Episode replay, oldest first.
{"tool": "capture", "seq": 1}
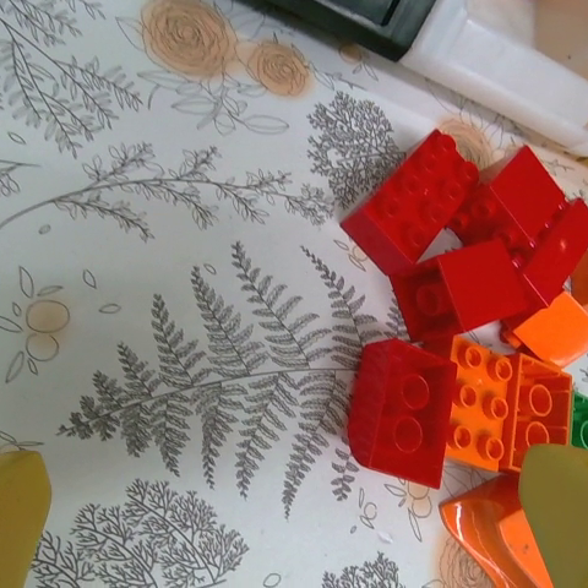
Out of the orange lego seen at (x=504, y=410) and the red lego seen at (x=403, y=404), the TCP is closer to the red lego.
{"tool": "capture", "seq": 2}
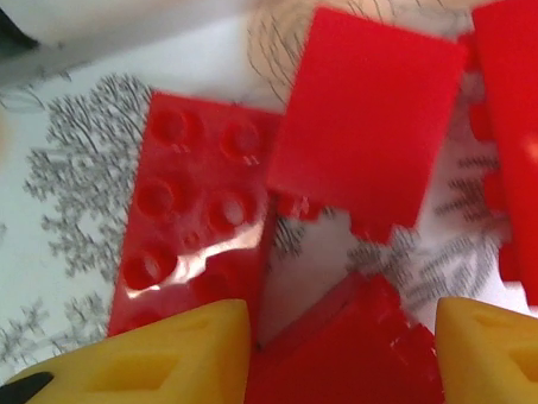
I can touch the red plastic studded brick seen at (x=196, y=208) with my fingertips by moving 3.3 centimeters left, 1.5 centimeters up and 1.7 centimeters forward.
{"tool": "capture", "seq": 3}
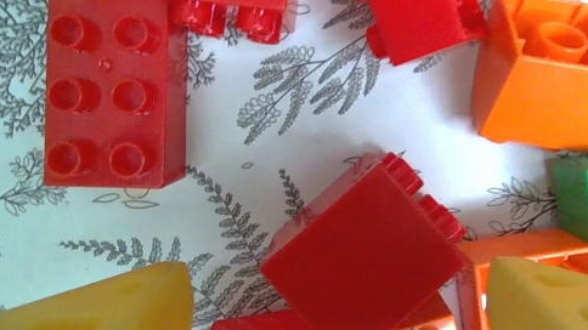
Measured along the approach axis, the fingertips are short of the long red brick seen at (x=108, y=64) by 4.3 centimeters.
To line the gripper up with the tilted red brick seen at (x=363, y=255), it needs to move 0.6 centimeters right.
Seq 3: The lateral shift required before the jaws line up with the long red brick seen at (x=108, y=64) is 5.9 centimeters left.
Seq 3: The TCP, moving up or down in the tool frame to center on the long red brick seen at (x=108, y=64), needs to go 2.9 centimeters up.
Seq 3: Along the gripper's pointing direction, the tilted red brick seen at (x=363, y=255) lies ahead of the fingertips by 1.3 centimeters.
